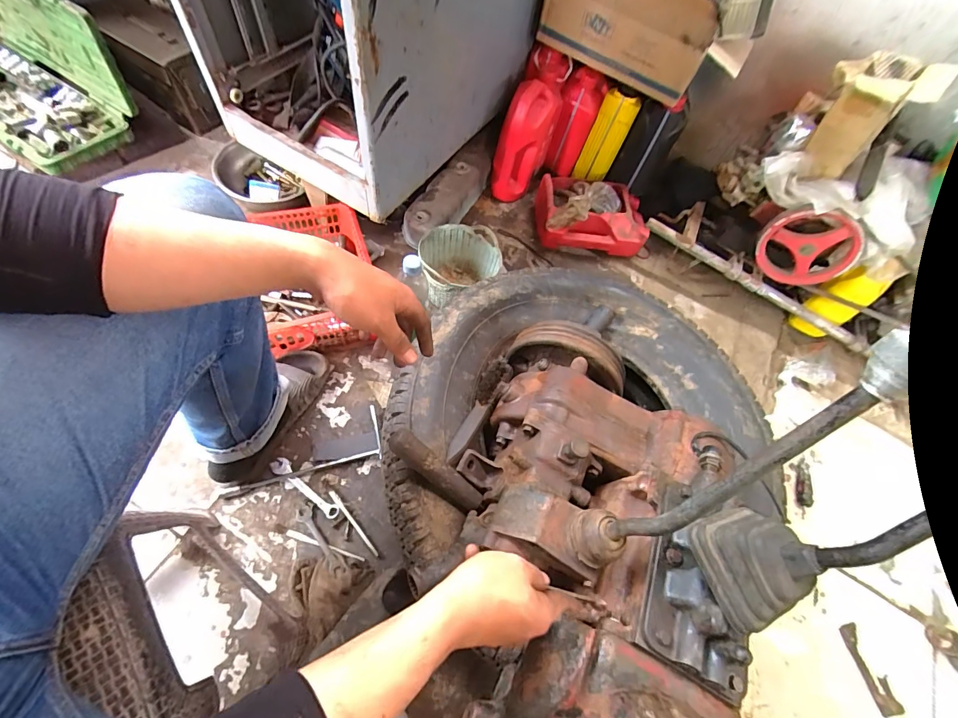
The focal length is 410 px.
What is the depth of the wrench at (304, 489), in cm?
76.8
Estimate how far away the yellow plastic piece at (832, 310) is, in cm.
97.7
